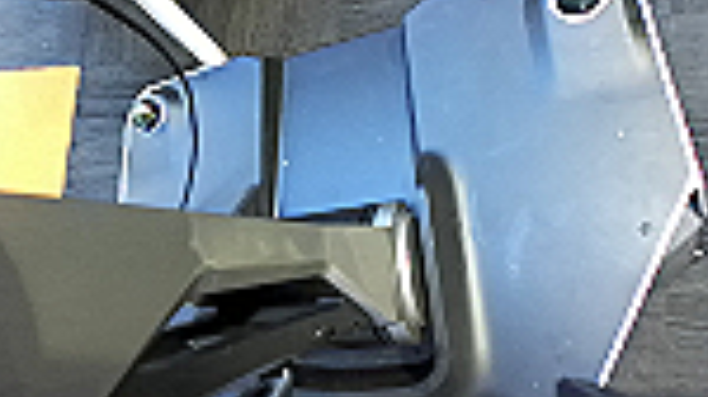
What's the depth to pixel 436,139? -> Roughly 43.5 cm
Which is farther out, pixel 663,366 or pixel 601,111? -> Pixel 663,366
Say the depth of pixel 195,181. -> Roughly 54.2 cm
Can you tell how far pixel 351,248 is from the camera? -> Roughly 28.5 cm
Do you think pixel 564,144 or pixel 59,304 is closer to the camera? -> Pixel 59,304
How far is it from pixel 195,181 over to pixel 436,139? -> Roughly 31.6 cm
